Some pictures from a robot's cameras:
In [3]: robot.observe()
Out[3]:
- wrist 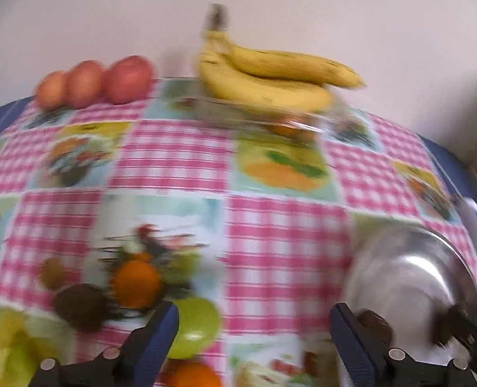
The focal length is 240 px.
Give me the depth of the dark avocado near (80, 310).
about 5.0 inches
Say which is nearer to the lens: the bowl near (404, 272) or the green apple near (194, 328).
the green apple
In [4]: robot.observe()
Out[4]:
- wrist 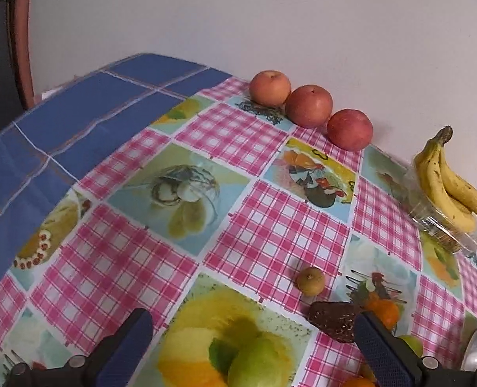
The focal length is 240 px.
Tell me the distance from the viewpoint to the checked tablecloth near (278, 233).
about 9.4 inches
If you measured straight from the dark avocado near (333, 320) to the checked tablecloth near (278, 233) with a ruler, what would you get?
about 4.1 inches
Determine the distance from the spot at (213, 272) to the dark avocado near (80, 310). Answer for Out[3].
about 4.3 inches
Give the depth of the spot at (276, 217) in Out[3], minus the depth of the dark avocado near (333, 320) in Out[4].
2.0 inches
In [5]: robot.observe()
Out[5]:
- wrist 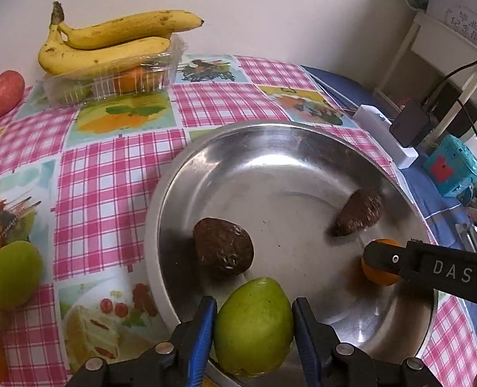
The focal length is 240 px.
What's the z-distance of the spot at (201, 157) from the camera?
about 7.0 inches
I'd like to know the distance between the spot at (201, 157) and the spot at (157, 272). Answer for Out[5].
about 3.7 inches
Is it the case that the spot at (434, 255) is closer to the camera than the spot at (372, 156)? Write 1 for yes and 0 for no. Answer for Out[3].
1
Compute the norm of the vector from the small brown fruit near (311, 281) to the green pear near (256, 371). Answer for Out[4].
about 3.7 inches
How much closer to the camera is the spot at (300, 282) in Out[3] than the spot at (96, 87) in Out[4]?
7.5 inches
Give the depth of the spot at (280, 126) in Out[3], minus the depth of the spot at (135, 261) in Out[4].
3.4 inches
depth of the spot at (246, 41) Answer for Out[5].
about 15.6 inches
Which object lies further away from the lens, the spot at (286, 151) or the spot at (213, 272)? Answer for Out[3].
the spot at (286, 151)
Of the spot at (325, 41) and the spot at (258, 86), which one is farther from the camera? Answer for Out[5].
the spot at (325, 41)
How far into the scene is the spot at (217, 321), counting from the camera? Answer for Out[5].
about 3.8 inches
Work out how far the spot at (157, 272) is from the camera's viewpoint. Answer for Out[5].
about 4.4 inches
